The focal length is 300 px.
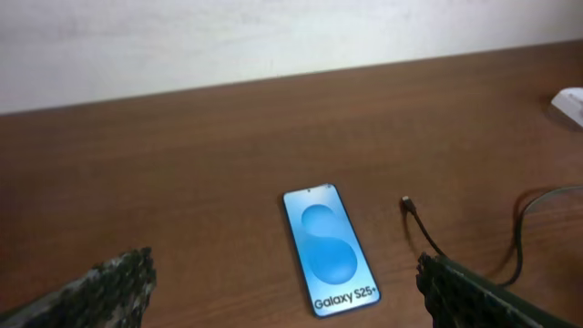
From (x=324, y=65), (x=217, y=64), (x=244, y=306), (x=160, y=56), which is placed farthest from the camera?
(x=324, y=65)

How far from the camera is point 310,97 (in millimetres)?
545

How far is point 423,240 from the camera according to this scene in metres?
0.365

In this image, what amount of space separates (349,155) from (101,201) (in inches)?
13.94

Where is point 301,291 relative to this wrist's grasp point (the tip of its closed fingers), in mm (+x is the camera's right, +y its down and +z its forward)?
(12, 105, 228)

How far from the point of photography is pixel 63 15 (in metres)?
0.418

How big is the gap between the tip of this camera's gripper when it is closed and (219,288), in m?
0.262

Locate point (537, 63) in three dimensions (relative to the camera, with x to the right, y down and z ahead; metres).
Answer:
(0.544, -0.224, 0.646)

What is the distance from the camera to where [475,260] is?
1.147 feet

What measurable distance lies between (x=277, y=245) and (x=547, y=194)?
1.274ft

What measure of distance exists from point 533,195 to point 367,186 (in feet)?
0.771

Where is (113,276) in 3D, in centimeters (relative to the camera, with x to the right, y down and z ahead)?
(-4.8, 3.0, 7.9)

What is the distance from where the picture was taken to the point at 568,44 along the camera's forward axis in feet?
2.317

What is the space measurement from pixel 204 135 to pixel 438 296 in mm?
438

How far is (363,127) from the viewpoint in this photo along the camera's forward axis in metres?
0.498

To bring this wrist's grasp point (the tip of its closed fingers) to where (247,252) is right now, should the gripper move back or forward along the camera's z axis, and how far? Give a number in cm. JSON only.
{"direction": "forward", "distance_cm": 25.5}

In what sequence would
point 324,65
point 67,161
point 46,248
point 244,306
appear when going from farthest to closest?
point 324,65 → point 67,161 → point 46,248 → point 244,306

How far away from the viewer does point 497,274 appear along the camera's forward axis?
13.34 inches

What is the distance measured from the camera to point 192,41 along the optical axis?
492mm

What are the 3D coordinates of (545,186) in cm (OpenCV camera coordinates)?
(36.8, 3.2, 42.5)

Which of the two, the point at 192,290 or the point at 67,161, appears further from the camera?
the point at 67,161

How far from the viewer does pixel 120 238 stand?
358 millimetres

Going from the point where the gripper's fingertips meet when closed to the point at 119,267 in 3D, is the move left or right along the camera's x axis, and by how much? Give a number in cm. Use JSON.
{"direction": "left", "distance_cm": 4.7}

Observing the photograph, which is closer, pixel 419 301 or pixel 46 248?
pixel 419 301

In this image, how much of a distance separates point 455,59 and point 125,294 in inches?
29.42

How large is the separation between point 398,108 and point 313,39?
20.1 centimetres

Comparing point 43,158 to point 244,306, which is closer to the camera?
point 244,306
